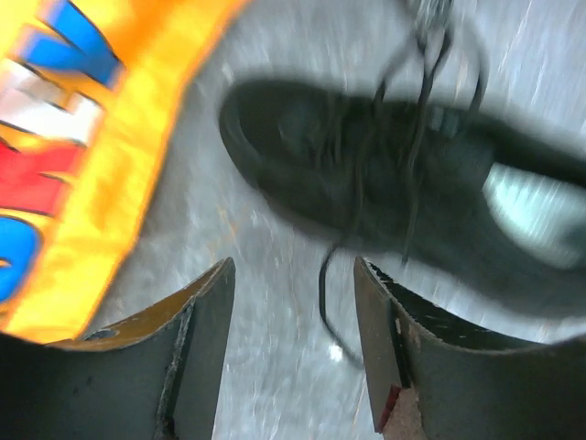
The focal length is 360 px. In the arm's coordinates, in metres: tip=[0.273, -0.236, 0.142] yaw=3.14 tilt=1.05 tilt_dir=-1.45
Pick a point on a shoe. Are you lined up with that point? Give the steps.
Shoe: pixel (389, 174)
Spot straight below the gripper: (332, 272)
Offset right in the image ≈ 0.042 m
Offset up in the image ≈ 0.048 m
Image right, in the arm's axes = (cos(yaw), sin(yaw)) = (cos(3.14), sin(3.14)) = (-1.000, 0.002)
Image up, in the arm's axes = (-sin(yaw), cos(yaw)) = (-0.002, -1.000)
Move = offset right × image right + offset up × image up = 0.042 × (-1.000, 0.002) + 0.048 × (-0.002, -1.000) = (-0.042, -0.048) m
Goal = tip + move = (0.273, -0.236) + (-0.042, -0.048) = (0.231, -0.284) m
Length of the move = √((-0.042)² + (-0.048)²) = 0.064 m
Lined up (within 0.02 m)? 0.064 ≥ 0.02, so no
